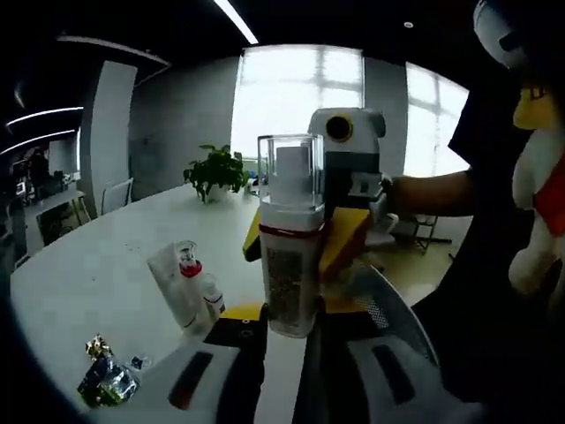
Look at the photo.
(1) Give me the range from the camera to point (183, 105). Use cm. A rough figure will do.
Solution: roughly 233 cm
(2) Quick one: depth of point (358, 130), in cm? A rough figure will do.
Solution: roughly 16 cm
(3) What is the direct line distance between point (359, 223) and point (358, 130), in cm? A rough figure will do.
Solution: roughly 11 cm
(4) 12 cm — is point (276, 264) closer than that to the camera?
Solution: yep
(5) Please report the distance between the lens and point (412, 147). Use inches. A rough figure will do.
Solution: roughly 82 in
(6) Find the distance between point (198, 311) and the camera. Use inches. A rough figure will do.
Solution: roughly 11 in
